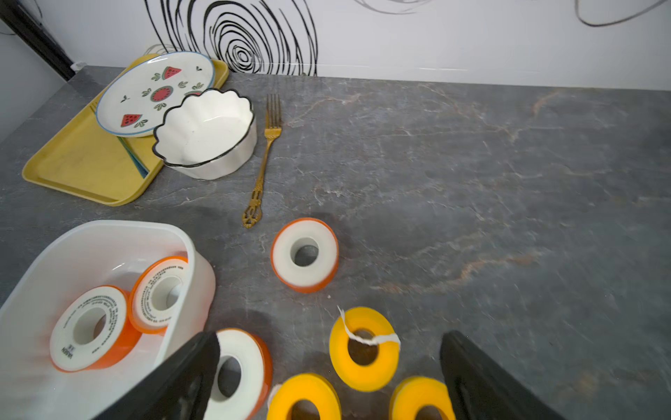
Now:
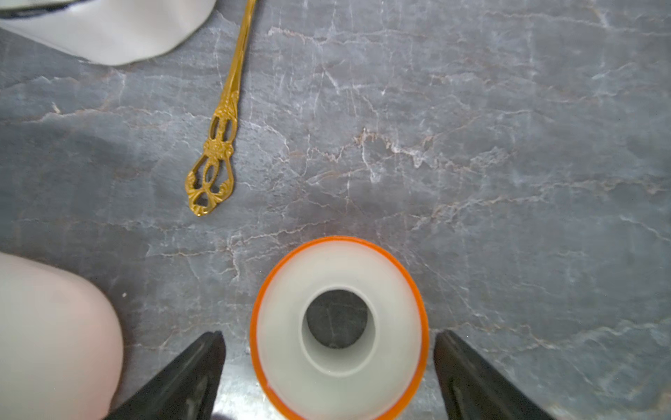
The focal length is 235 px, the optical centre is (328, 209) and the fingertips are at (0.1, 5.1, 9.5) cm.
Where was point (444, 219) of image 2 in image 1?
[351, 214]
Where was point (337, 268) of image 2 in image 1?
[303, 230]
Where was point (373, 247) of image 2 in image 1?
[317, 221]
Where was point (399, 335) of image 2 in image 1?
[328, 251]
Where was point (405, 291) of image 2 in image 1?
[329, 234]
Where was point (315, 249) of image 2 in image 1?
[293, 225]
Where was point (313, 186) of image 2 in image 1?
[295, 210]
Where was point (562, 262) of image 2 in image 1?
[405, 223]
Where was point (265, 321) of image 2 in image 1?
[275, 254]
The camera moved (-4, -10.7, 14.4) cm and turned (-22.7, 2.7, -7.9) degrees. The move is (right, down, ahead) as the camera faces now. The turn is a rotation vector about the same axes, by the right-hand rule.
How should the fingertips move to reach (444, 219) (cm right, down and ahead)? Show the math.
Same point in image 1: (351, 214)
Lens distortion: small
Corrected for the turn = (351, 214) rotated by (22.7, -2.7, 7.9) degrees = (347, 120)
Shift in y = 120 - 219 = -99 px
Pixels from centre = 120 - 209 = -89 px
Depth = (focal length * move down - pixels from centre * move ahead) / shift = (235 * (-10.7) - (-89) * 14.4) / (-99) = (-2514.5 - (-1281.6)) / (-99) = -1232.9 / (-99) = 12.5 cm
Right of the camera = (x - centre x) * depth / focal length = (444 - 328) * 12.5 / 235 = 6.2 cm
Down from the camera = (y - centre y) * depth / focal length = (219 - 209) * 12.5 / 235 = 0.5 cm
Offset = (right, down, depth) - fingertips = (6.2, 0.5, 12.5) - (0.1, 5.1, 9.5) = (6.1, -4.6, 3.0) cm
Is that point where the fingertips would close? no
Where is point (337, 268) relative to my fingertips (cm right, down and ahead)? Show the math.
Same point in image 1: (303, 230)
Lens distortion: small
Corrected for the turn = (303, 230) rotated by (22.7, -2.7, 7.9) degrees = (294, 130)
Shift in y = 130 - 268 = -138 px
Pixels from centre = 130 - 209 = -79 px
Depth = (focal length * move down - pixels from centre * move ahead) / shift = (235 * (-10.7) - (-79) * 14.4) / (-138) = (-2514.5 - (-1137.6)) / (-138) = -1376.9 / (-138) = 10.0 cm
Right of the camera: about 0.4 cm
Down from the camera: about 2.3 cm
Offset = (right, down, depth) - fingertips = (0.4, 2.3, 10.0) - (0.1, 5.1, 9.5) = (0.3, -2.8, 0.5) cm
Is that point where the fingertips would close? no
